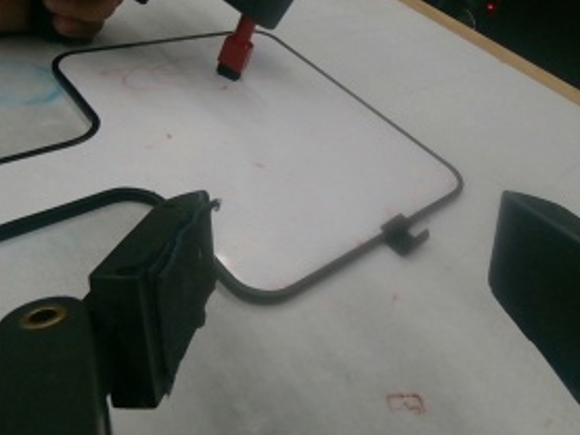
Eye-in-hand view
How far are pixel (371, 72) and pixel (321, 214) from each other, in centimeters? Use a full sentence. The actual distance between pixel (371, 72) and pixel (321, 214) is close to 17.7 cm.
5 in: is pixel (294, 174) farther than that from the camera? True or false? True
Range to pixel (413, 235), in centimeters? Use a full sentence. From the viewpoint of this photo, pixel (413, 235) is 22.3 cm away.
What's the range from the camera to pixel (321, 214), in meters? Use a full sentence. In camera coordinates, pixel (321, 214) has a depth of 0.217 m.
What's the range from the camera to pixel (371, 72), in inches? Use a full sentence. From the lens, pixel (371, 72) is about 13.6 in away.
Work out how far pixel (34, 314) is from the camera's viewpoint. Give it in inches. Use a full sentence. Seen from the camera, pixel (34, 314) lies at a depth of 2.7 in.
